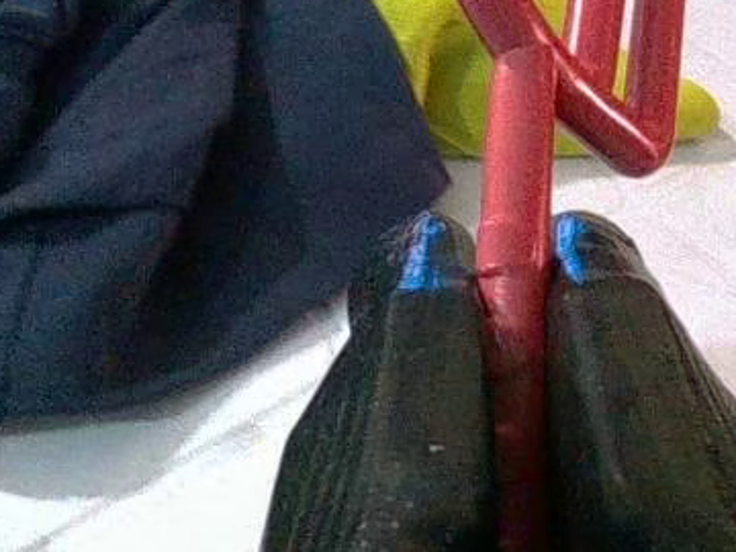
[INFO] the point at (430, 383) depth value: 66 mm
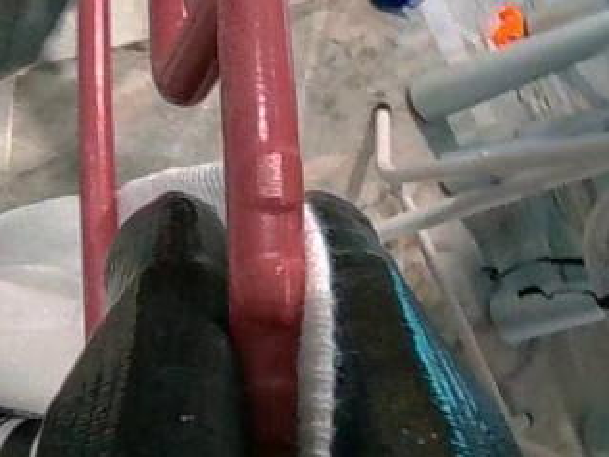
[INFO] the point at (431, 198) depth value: 1282 mm
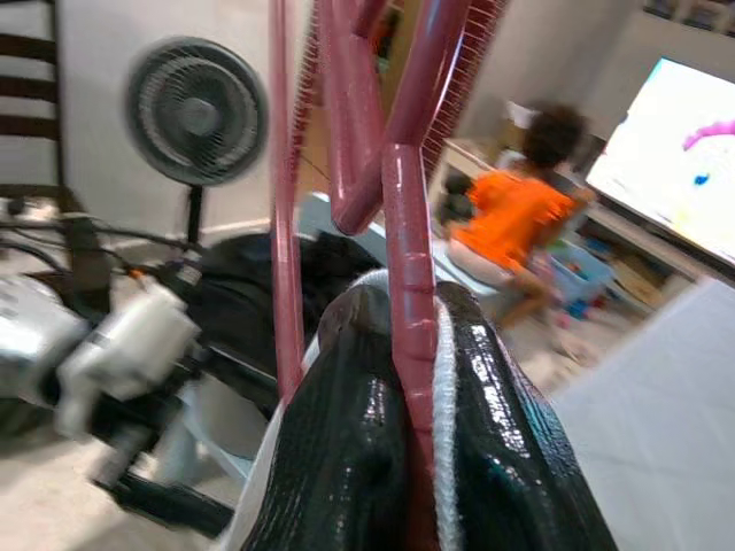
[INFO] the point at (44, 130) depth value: 979 mm
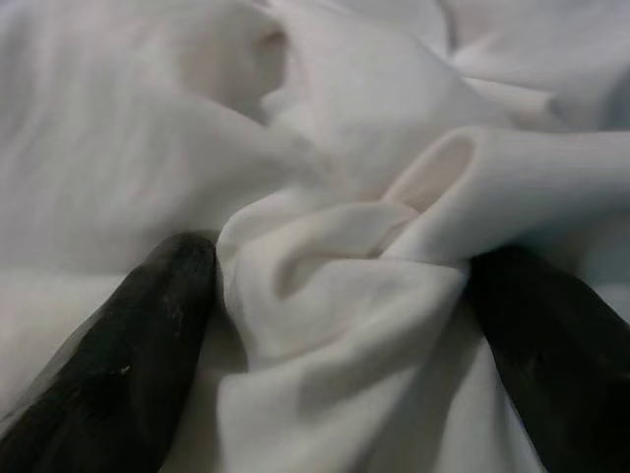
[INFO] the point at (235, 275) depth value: 83 mm
